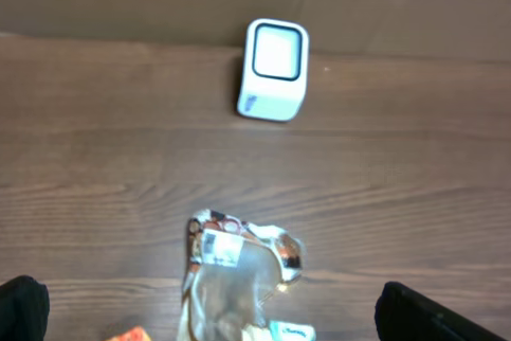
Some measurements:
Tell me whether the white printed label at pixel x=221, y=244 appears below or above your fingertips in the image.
above
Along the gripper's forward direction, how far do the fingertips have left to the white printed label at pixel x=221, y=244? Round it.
approximately 0.24 m
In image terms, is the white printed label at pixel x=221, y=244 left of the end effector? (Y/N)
N
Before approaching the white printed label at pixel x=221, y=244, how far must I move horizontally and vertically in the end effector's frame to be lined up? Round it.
right 0.02 m and down 0.17 m
